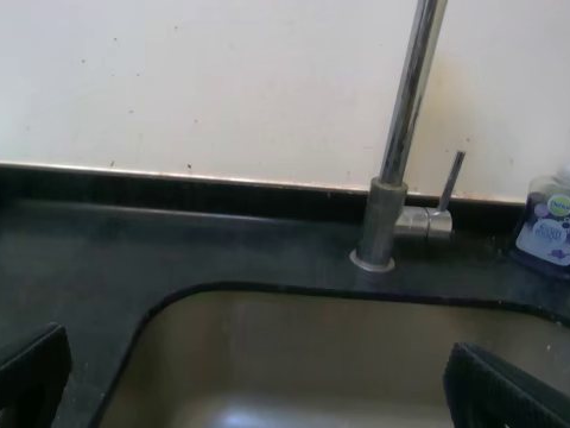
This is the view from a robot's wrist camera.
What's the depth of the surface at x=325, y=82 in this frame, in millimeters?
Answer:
482
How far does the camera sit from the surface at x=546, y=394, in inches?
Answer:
2.9
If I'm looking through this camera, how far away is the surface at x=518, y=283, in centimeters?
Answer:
43.7
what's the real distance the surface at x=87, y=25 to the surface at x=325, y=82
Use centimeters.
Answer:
29.6
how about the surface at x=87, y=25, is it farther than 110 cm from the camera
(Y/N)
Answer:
N.
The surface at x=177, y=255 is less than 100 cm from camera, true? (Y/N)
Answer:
Y.
